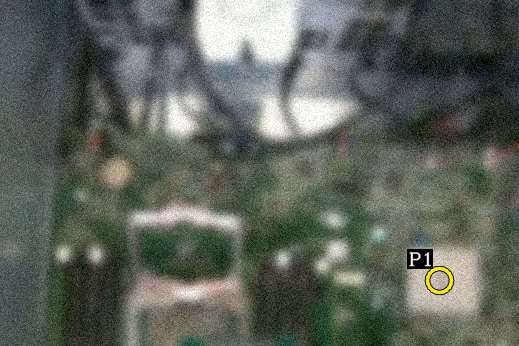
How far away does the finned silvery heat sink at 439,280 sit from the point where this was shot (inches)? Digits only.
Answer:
10.1
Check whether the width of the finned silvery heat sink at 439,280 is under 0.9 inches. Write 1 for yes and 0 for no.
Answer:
0
